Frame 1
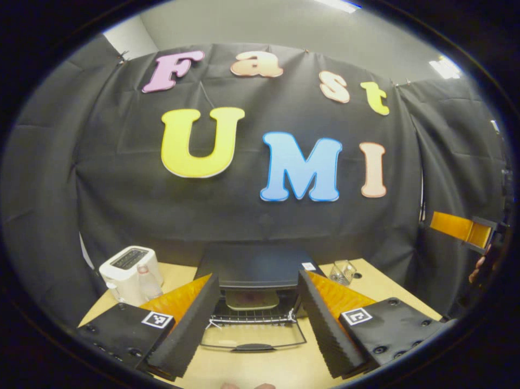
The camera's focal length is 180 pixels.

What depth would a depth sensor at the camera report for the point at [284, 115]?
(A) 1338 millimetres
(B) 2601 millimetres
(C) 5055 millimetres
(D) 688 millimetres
(D) 688 millimetres

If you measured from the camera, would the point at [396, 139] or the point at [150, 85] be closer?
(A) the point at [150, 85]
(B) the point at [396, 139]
(A) the point at [150, 85]

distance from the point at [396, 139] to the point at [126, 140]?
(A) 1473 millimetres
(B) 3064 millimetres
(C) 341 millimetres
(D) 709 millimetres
(A) 1473 millimetres

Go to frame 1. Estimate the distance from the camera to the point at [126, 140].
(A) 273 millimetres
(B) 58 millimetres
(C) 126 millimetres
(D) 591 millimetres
(D) 591 millimetres

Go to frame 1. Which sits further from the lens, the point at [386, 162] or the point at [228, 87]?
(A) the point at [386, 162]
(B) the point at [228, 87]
(A) the point at [386, 162]

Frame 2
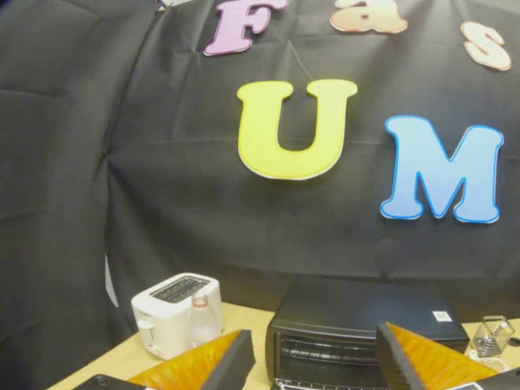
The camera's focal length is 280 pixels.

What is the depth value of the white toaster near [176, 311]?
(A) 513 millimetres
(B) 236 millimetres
(A) 513 millimetres

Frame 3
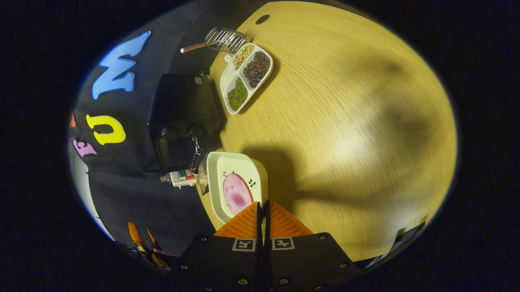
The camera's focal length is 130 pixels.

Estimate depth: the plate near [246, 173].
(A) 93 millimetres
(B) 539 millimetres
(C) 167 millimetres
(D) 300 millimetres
(C) 167 millimetres

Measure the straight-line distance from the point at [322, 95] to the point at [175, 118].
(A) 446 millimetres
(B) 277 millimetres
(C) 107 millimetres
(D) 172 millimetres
(B) 277 millimetres

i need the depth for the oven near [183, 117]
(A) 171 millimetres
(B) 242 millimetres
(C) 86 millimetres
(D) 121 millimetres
(B) 242 millimetres

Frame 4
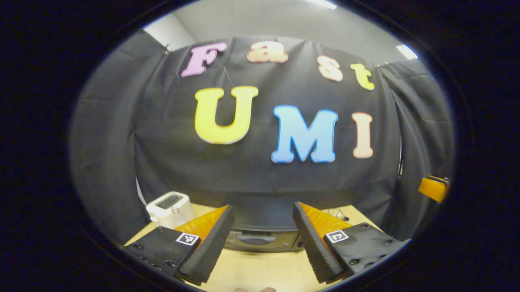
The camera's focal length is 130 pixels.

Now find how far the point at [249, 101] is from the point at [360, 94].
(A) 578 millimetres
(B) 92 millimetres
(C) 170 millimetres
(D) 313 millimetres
(A) 578 millimetres

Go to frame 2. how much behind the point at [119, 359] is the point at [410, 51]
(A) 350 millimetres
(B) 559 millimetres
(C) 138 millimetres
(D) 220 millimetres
(C) 138 millimetres

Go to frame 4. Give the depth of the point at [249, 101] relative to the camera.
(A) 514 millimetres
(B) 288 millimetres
(A) 514 millimetres

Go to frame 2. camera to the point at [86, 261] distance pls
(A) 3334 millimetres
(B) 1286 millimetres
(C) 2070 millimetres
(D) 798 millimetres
(D) 798 millimetres

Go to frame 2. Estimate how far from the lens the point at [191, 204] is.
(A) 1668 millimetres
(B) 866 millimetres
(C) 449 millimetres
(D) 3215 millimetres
(B) 866 millimetres

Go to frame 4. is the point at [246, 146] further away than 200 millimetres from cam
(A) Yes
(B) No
(A) Yes

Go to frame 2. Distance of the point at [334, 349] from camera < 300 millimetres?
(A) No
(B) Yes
(A) No

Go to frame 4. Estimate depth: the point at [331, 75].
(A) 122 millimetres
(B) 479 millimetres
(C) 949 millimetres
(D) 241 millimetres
(B) 479 millimetres

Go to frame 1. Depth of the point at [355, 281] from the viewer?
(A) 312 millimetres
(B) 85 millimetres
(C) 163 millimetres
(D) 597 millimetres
(D) 597 millimetres

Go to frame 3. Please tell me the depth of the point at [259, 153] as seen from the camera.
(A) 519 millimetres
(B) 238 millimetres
(B) 238 millimetres

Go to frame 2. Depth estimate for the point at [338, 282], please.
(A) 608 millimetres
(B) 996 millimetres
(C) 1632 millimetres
(A) 608 millimetres

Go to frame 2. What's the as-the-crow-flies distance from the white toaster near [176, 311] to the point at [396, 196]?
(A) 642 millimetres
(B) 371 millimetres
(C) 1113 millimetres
(A) 642 millimetres

